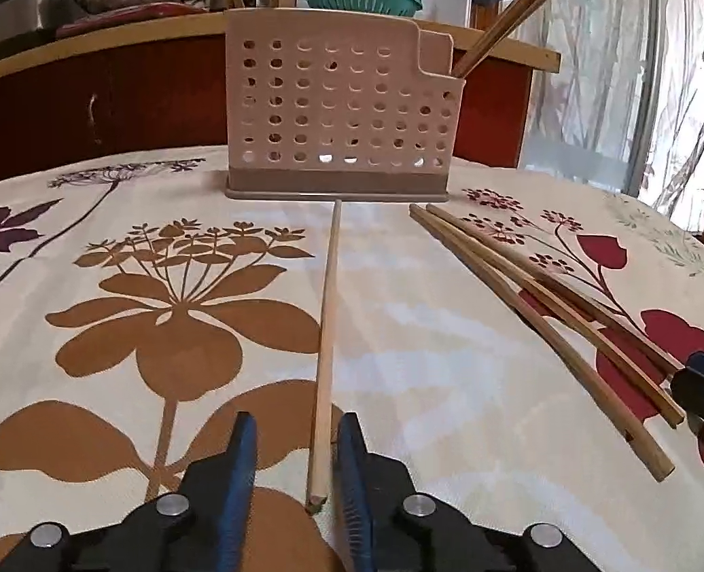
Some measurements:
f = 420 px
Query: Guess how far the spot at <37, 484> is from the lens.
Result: I'd estimate 91 mm.
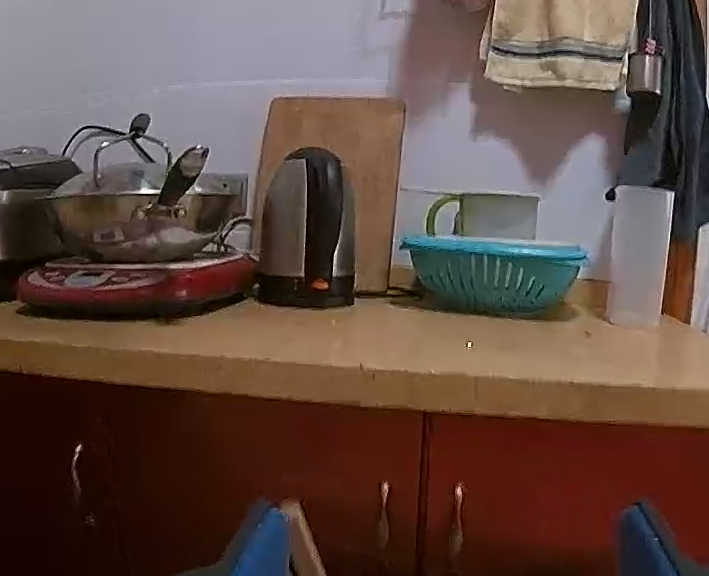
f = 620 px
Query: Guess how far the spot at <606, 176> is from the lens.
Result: I'd estimate 1054 mm.
